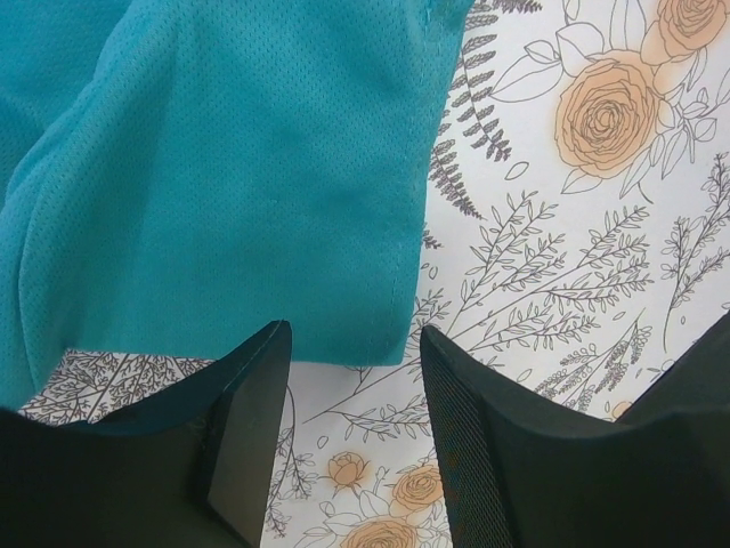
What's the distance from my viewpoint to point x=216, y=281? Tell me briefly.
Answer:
In camera coordinates, point x=216, y=281 has a depth of 15.2 cm.
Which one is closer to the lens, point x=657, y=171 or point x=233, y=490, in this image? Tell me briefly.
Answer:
From the camera's viewpoint, the closer of point x=657, y=171 and point x=233, y=490 is point x=233, y=490.
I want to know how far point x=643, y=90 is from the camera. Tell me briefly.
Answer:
The range from the camera to point x=643, y=90 is 15.2 cm.
